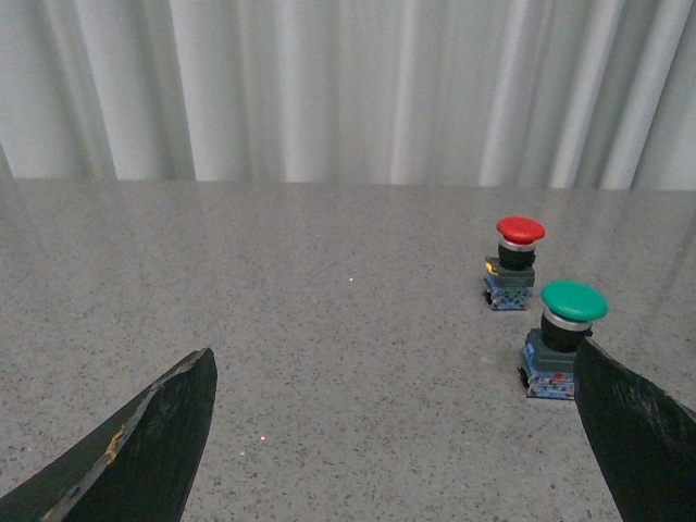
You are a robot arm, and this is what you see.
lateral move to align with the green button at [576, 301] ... Right: 0.13 meters
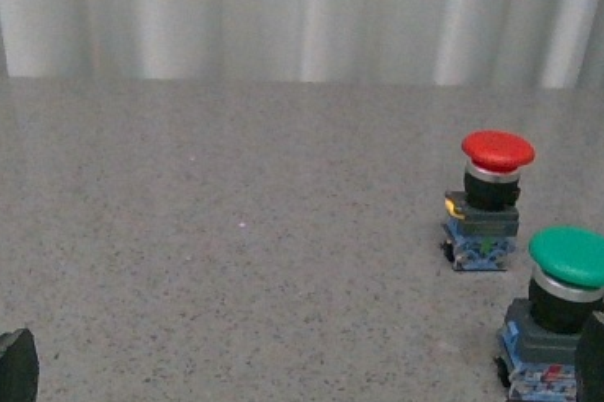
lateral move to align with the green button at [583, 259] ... Right: 0.13 meters
